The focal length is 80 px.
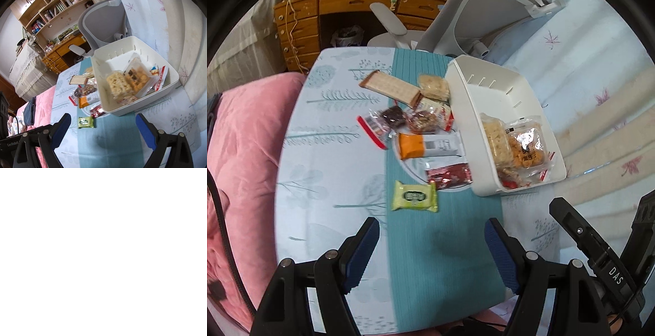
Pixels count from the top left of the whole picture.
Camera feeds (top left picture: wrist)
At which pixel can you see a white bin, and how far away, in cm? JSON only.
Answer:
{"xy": [170, 68], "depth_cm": 19.7}

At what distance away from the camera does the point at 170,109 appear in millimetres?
202

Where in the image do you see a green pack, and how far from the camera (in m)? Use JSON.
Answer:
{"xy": [85, 122], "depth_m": 0.279}

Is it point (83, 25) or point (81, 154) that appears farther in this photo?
point (83, 25)

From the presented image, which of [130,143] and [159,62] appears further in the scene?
[159,62]

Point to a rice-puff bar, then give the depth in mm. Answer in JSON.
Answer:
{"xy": [117, 81], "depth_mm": 269}

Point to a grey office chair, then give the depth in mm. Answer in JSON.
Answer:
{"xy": [102, 23], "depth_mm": 461}

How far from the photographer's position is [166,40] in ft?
0.723

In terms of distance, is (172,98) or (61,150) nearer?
(172,98)

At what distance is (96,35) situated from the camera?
0.506 meters

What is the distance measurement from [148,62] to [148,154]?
36.1cm

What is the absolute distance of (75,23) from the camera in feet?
3.959

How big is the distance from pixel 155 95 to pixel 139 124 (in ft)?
0.427

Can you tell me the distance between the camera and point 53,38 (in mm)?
1309

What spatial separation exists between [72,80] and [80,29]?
1.007ft

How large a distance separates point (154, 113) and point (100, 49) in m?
0.356

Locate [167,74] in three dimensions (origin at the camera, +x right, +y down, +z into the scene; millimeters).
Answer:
(217, -35, 223)

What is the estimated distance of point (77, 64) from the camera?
559 mm

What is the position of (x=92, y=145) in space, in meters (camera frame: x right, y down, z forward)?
(-0.038, 0.212, 0.232)

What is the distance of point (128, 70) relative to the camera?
259 mm

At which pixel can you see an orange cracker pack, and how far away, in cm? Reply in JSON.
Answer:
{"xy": [137, 76], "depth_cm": 22.8}

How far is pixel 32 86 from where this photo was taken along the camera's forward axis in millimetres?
1315
